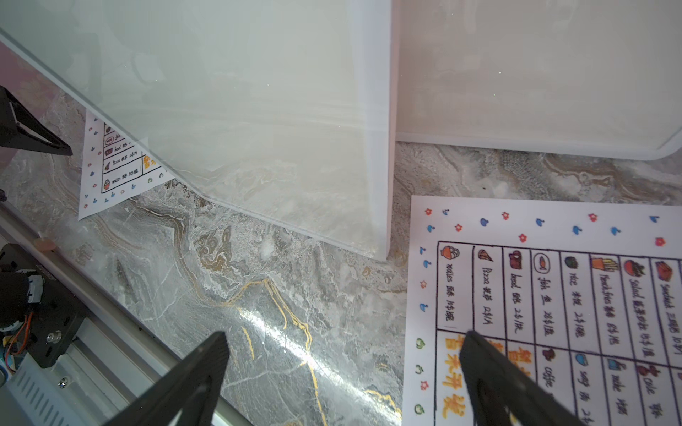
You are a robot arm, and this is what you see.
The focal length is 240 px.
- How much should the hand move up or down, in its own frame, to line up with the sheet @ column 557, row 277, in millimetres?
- 46 mm down.
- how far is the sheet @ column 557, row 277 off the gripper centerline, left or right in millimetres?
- 175 mm right.
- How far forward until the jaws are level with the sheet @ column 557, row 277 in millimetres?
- 90 mm.
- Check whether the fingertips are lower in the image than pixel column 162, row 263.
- Yes.
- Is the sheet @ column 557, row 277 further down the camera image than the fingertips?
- No.
